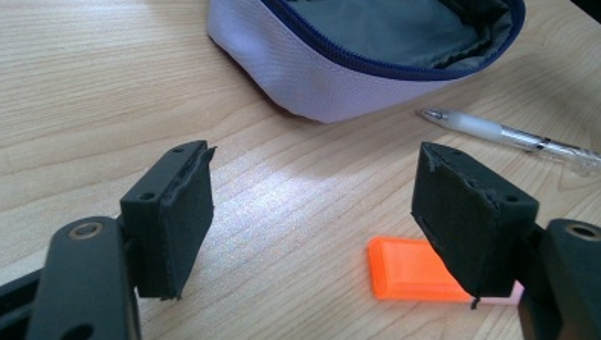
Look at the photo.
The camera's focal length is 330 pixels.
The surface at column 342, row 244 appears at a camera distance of 0.141m.
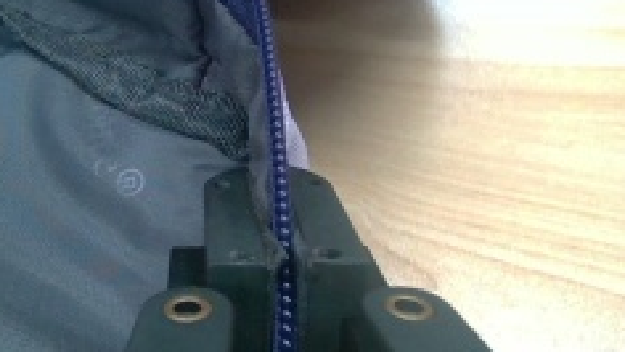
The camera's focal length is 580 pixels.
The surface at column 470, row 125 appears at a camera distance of 0.158m.
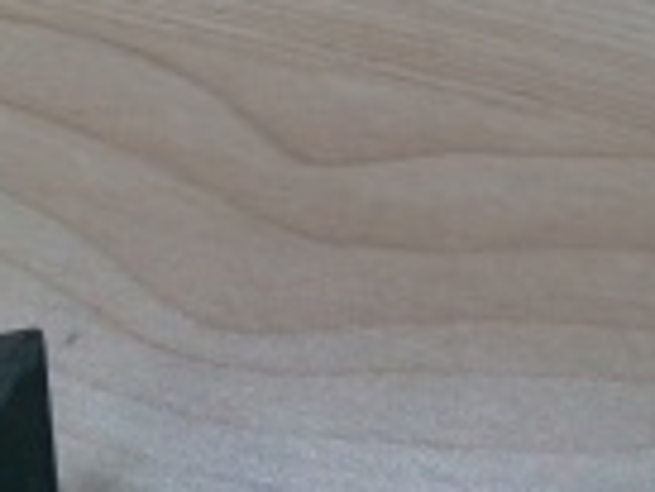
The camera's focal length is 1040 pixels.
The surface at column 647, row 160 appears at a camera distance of 0.128m.
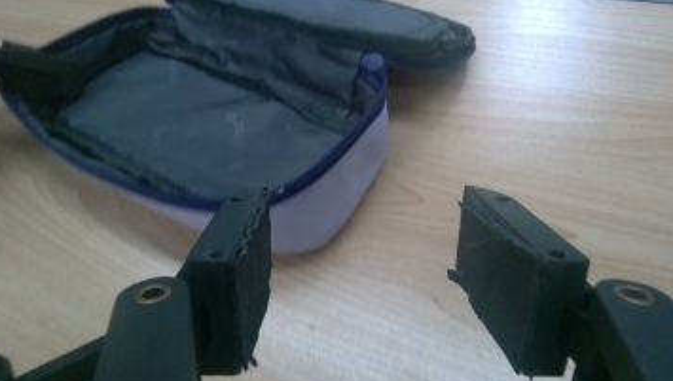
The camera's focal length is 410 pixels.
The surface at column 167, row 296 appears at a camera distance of 0.066m.
